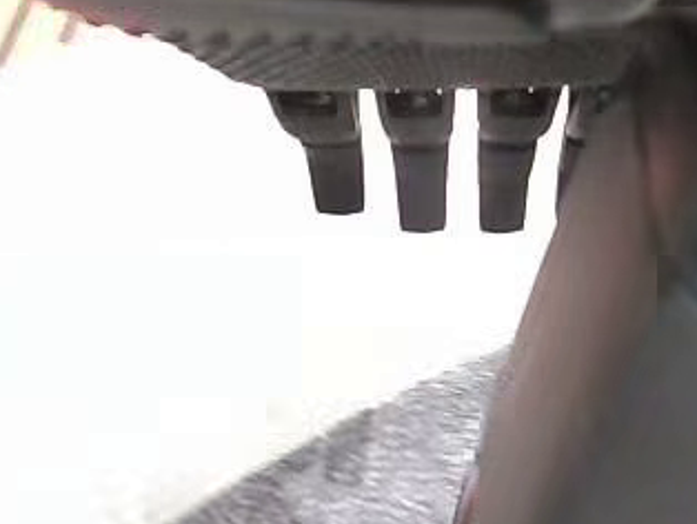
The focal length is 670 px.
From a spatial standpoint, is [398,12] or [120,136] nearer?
[398,12]

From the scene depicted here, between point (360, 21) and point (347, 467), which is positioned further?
point (347, 467)

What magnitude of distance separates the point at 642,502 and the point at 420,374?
0.511 m

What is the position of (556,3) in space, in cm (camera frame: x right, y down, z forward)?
(1.9, -2.4, 6.0)

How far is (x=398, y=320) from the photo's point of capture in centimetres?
59.6

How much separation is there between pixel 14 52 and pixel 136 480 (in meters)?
0.396

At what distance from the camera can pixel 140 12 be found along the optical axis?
2.72 inches

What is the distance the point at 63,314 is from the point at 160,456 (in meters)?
0.137

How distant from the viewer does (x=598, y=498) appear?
0.074 m

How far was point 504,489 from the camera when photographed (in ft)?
0.298

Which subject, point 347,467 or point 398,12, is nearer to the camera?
point 398,12

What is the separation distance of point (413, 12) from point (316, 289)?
540 mm

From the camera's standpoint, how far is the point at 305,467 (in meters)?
0.545

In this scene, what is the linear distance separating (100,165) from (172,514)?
297 mm

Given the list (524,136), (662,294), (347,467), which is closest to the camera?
(662,294)

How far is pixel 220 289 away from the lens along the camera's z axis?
59.5 cm

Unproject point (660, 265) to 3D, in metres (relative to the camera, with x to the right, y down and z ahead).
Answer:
(0.029, 0.000, 0.060)

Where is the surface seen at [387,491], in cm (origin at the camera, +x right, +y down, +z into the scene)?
(3.2, 18.2, 54.0)

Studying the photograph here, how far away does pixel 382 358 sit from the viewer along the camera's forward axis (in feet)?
1.910

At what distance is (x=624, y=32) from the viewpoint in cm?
6.4

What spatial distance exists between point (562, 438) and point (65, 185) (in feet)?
1.997

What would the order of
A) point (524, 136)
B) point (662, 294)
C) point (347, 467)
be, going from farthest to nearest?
point (347, 467) > point (524, 136) > point (662, 294)

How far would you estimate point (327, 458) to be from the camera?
0.549m
